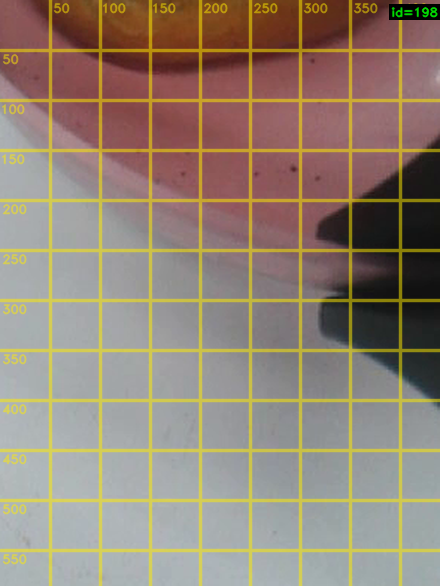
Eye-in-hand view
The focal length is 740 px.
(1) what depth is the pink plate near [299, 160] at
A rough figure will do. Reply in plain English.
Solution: It's 146 millimetres away.
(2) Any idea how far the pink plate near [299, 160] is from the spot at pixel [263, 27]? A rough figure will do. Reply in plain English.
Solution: Straight line: 27 millimetres.
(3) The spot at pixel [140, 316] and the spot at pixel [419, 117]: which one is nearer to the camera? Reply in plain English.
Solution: The spot at pixel [419, 117], I think.
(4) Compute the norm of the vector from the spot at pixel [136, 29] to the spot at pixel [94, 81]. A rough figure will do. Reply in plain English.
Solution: It comes to 17 millimetres.
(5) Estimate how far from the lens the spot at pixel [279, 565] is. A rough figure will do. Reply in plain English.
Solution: Somewhere near 199 millimetres.
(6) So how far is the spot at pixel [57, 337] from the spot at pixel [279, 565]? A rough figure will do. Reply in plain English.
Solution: Straight line: 90 millimetres.
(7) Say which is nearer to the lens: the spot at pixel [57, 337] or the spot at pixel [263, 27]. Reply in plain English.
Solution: That's the spot at pixel [263, 27].
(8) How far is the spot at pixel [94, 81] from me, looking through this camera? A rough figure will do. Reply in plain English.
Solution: It's 146 millimetres away.
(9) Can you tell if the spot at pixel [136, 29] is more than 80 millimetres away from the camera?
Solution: Yes
